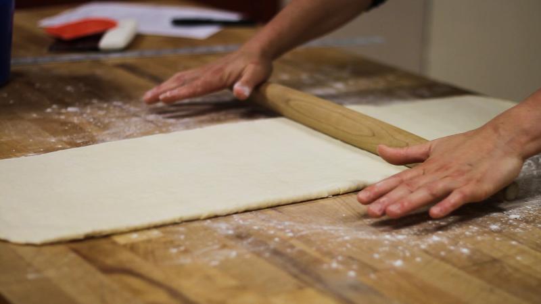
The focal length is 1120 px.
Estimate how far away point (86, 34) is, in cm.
182.4
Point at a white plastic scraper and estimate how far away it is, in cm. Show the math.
Pixel: (119, 36)
Edges: (100, 49), (136, 21)
Size in the image = √((136 − 100)² + (49 − 21)²) = 46 px
True size ≈ 7.4 cm
Depth = focal length × true size ÷ size in the image = 1120 × 7.4 ÷ 46 = 180.2 cm
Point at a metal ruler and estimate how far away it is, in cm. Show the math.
Pixel: (182, 52)
Edges: (11, 60), (382, 38)
Size in the image = √((382 − 11)² + (60 − 38)²) = 372 px
True size ≈ 59.8 cm
Depth = focal length × true size ÷ size in the image = 1120 × 59.8 ÷ 372 = 180.0 cm
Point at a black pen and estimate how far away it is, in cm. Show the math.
Pixel: (211, 22)
Edges: (172, 21), (255, 23)
Size in the image = √((255 − 172)² + (23 − 21)²) = 83 px
True size ≈ 14.6 cm
Depth = focal length × true size ÷ size in the image = 1120 × 14.6 ÷ 83 = 197.0 cm
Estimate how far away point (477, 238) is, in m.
1.194
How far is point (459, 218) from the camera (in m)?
1.233
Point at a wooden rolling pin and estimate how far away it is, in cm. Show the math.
Pixel: (341, 123)
Edges: (254, 90), (516, 188)
Size in the image = √((516 − 254)² + (188 − 90)²) = 280 px
True size ≈ 35.5 cm
Depth = focal length × true size ÷ size in the image = 1120 × 35.5 ÷ 280 = 142.0 cm
